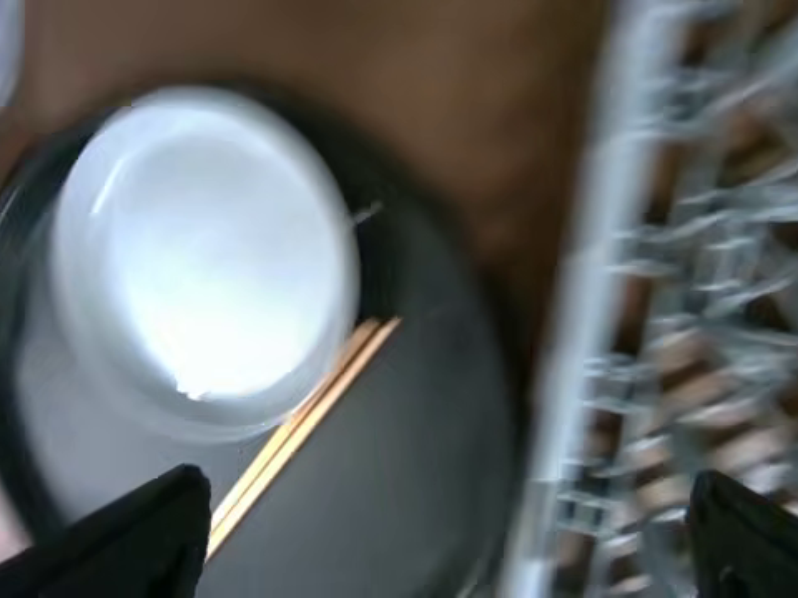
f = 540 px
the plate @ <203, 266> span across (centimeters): 18.9
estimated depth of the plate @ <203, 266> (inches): 12.5
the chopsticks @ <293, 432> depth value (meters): 0.320
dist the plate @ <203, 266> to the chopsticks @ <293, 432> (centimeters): 11.2
